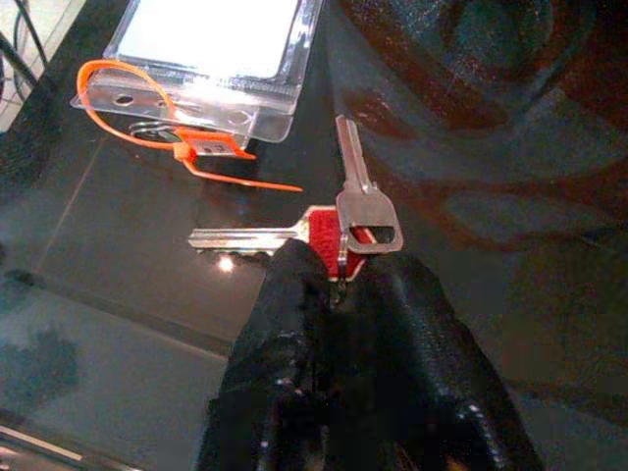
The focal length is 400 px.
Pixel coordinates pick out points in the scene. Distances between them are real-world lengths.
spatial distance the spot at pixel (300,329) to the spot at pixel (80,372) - 8.1 cm
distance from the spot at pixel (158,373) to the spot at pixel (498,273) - 10.4 cm
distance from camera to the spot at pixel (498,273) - 12.3 cm
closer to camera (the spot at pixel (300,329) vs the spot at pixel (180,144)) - The spot at pixel (300,329)
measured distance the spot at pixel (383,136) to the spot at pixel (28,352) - 12.6 cm
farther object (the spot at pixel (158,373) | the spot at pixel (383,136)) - The spot at pixel (383,136)
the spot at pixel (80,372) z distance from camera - 11.0 cm
